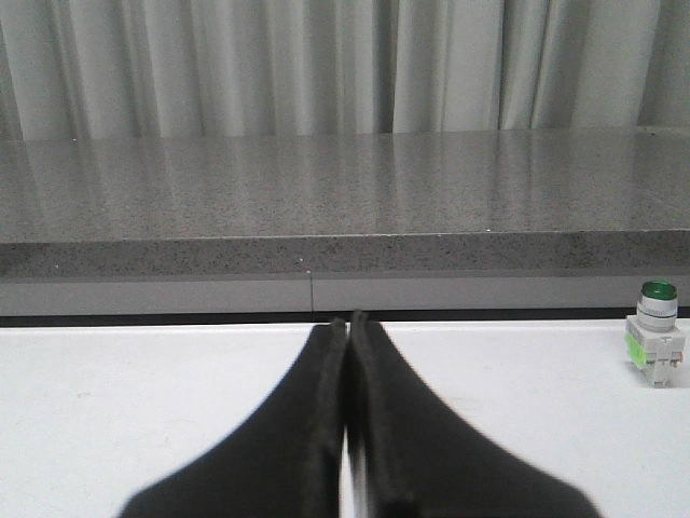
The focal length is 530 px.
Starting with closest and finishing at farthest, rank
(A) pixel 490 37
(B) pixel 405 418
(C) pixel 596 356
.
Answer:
(B) pixel 405 418, (C) pixel 596 356, (A) pixel 490 37

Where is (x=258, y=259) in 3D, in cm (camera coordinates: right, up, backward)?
(-8.7, -2.4, -52.7)

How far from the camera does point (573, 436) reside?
38.2 cm

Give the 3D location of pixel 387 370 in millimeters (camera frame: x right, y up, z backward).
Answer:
(7, -24, -94)

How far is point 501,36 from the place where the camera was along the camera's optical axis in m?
1.029

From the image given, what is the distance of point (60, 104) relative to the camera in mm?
1141

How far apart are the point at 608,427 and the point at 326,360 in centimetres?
36.8

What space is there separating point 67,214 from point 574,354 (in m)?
0.561

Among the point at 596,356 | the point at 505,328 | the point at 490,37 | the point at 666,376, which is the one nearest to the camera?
the point at 666,376

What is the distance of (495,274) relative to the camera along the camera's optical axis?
0.533m

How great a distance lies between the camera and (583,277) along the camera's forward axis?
531 mm

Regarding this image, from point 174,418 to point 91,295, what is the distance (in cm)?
20.8

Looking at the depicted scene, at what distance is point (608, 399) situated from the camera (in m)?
0.419

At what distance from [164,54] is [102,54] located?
5.12 inches

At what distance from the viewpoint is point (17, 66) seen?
1071 millimetres

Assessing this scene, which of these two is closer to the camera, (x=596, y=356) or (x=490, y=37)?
(x=596, y=356)

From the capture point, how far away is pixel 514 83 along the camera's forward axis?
1058 mm

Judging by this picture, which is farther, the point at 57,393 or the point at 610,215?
the point at 610,215

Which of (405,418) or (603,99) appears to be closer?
(405,418)

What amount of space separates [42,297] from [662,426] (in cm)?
58.1

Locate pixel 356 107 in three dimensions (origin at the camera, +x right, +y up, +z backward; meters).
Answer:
(0.022, 0.267, -1.108)

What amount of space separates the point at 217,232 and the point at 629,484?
40.2 centimetres

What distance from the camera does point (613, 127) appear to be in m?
1.060
